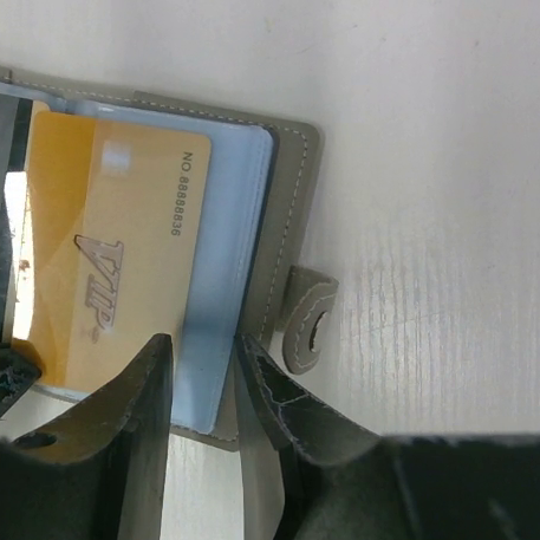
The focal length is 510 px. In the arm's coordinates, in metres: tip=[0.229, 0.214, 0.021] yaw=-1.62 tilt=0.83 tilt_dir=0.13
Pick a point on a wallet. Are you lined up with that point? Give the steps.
Wallet: at (255, 295)
Where the gripper would land, going straight down: (207, 337)
Offset right in the image: about 0.014 m
Offset up in the image: about 0.013 m
Image right, in the arm's axes = (cos(yaw), sin(yaw)) = (cos(-1.62), sin(-1.62)) = (-0.049, -0.999)
Image up, in the arm's axes = (-sin(yaw), cos(yaw)) = (0.999, -0.049)
Move = offset right * image right + offset up * image up = 0.014 * (-0.049, -0.999) + 0.013 * (0.999, -0.049) = (0.012, -0.015) m
Goal = tip + move = (0.229, 0.214) + (0.012, -0.015) = (0.241, 0.199) m
Distance to move = sqrt(0.012^2 + (-0.015)^2) = 0.019 m
Lined up (within 0.02 m)? 0.019 < 0.02, so yes
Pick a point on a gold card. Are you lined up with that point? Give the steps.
Gold card: at (116, 171)
Where the gripper would land, going straight down: (207, 337)
Offset right in the image: about -0.025 m
Offset up in the image: about 0.050 m
Image right, in the arm's axes = (cos(yaw), sin(yaw)) = (cos(-1.62), sin(-1.62)) = (-0.049, -0.999)
Image up, in the arm's axes = (-sin(yaw), cos(yaw)) = (0.999, -0.049)
Move = offset right * image right + offset up * image up = -0.025 * (-0.049, -0.999) + 0.050 * (0.999, -0.049) = (0.051, 0.023) m
Goal = tip + move = (0.229, 0.214) + (0.051, 0.023) = (0.280, 0.237) m
Distance to move = sqrt(0.051^2 + 0.023^2) = 0.056 m
Lined up (within 0.02 m)? 0.056 >= 0.02, so no
